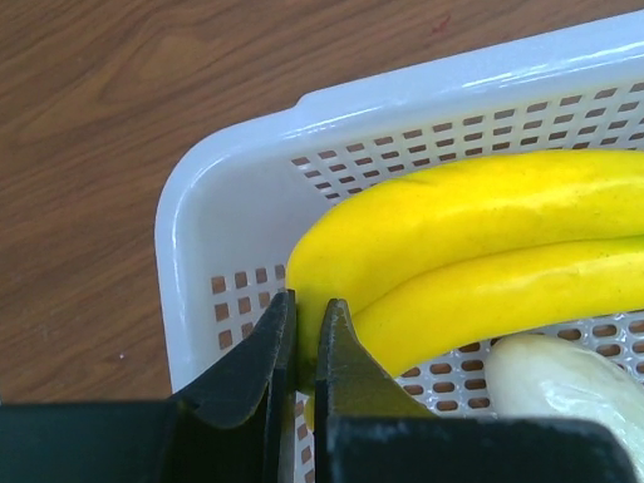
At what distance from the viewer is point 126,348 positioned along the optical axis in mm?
305

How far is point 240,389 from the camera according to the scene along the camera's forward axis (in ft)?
0.267

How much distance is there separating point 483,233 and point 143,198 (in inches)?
8.41

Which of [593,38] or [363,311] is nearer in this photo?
[593,38]

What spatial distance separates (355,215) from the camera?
0.531ft

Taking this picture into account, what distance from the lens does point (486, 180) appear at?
16.2cm

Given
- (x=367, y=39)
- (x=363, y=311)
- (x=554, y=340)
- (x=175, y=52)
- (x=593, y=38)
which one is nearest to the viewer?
(x=593, y=38)

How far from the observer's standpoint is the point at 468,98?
147 mm

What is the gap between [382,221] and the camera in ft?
0.523

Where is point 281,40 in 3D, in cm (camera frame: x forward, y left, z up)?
(27.3, 2.3, 11.3)

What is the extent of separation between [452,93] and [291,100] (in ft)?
0.462

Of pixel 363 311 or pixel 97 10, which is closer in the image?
pixel 363 311

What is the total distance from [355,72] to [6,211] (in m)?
0.247

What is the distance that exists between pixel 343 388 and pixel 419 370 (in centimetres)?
18.0

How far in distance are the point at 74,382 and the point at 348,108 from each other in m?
0.265

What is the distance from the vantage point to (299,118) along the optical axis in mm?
160

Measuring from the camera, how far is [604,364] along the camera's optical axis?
193mm

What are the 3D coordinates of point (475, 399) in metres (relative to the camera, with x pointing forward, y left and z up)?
(0.241, -0.076, -0.078)

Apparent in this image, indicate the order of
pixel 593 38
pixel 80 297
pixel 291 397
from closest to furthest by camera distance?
pixel 291 397 → pixel 593 38 → pixel 80 297

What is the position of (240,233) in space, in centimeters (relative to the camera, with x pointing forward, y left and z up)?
(19.3, 3.2, 0.3)

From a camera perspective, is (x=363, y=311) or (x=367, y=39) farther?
(x=367, y=39)

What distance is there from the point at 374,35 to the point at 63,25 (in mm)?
204

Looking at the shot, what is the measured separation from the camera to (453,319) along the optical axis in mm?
168
